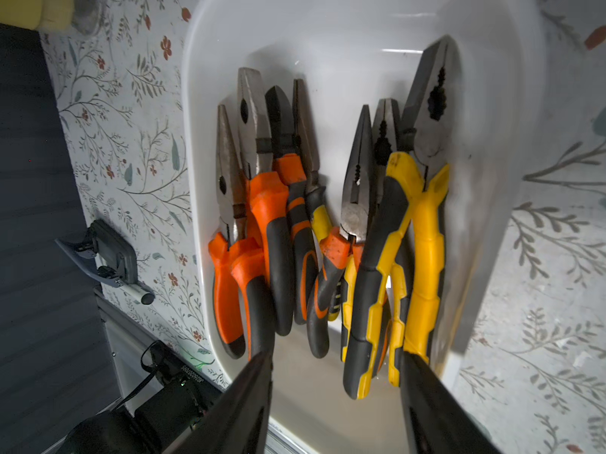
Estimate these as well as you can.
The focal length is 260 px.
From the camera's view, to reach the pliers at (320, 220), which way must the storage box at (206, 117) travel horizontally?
Right

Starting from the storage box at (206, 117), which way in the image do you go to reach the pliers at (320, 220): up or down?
Down

